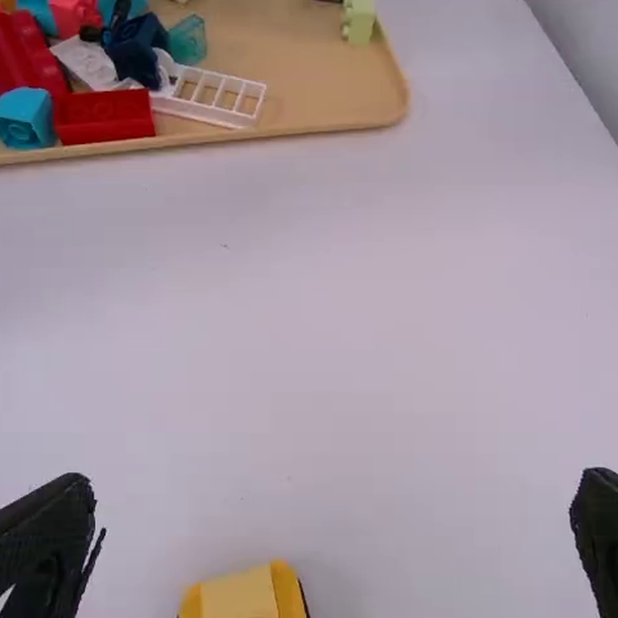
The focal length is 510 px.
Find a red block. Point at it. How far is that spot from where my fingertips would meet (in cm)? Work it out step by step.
Where the fingertips would meet: pixel (337, 500), depth ≈ 9.5 cm
Red block: pixel (116, 115), depth ≈ 34.8 cm
Forward = object depth − fingertip depth = 34.8 − 9.5 = 25.3 cm
Right of the fingertips ≈ -15.1 cm
Down from the fingertips ≈ -17.3 cm
Total distance = √(forward² + right² + down²) = √(25.3² + (-15.1)² + (-17.3)²) = 34.2 cm
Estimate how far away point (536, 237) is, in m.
0.380
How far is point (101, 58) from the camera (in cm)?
38.2
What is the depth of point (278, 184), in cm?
37.1
